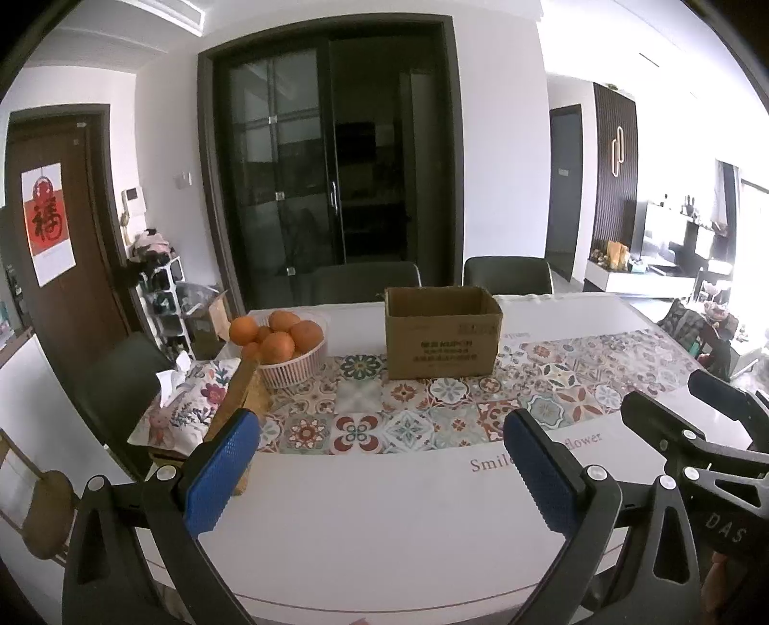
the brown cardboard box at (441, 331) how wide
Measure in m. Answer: about 0.229 m
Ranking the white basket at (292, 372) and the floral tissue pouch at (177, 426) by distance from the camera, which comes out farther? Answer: the white basket
